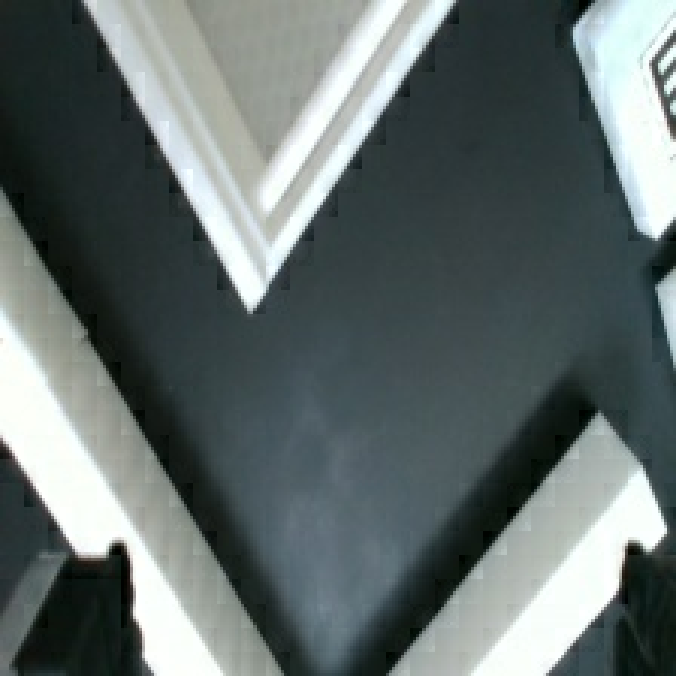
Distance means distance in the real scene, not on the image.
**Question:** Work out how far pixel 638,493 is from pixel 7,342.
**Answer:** about 22.6 cm

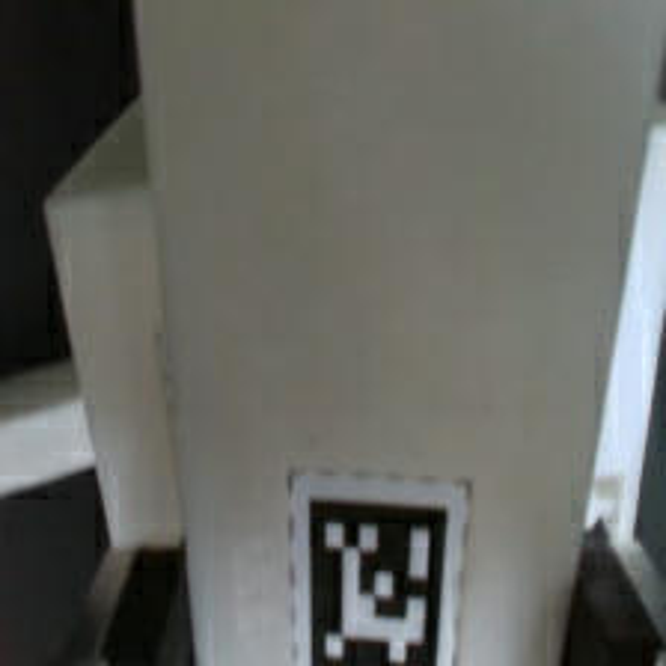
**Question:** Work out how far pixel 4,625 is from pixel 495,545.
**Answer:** about 31.5 cm

